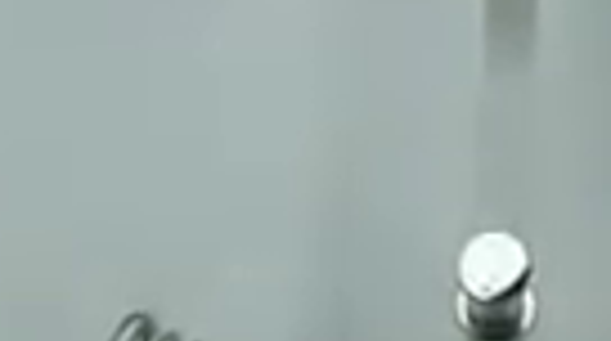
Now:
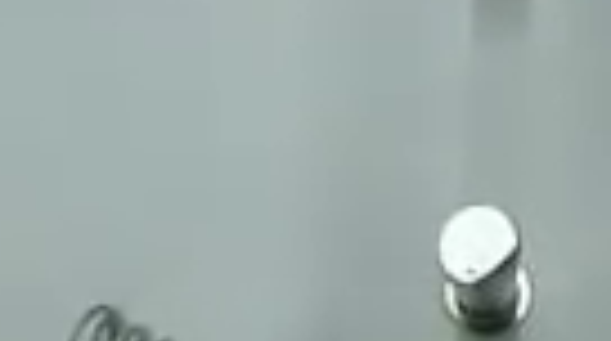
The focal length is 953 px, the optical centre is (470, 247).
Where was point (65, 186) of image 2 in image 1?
[97, 198]
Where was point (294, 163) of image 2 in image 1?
[316, 180]
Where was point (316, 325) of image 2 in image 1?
[336, 332]
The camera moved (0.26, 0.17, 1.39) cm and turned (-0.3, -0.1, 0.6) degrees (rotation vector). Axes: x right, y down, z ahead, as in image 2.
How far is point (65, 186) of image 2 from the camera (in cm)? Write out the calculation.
Match in image 1: (97, 198)
Lens distortion: too large to triangulate
Depth ≈ 19.8 cm
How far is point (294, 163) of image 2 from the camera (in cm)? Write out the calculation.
Match in image 1: (316, 180)
Lens distortion: small
Without the rotation = (316, 180) rotated by (0.3, 0.1, -0.6) degrees = (317, 177)
Parallax in x = 317 - 294 = 23 px
Pixels from centre = 317 - 470 = -153 px
Depth = (focal length × move right - pixels from centre × move ahead) / parallax = (953 × 0.26 - (-153) × 1.39) / 23 = (247.78 - (-212.67)) / 23 = 460.45 / 23 = 20.0 cm
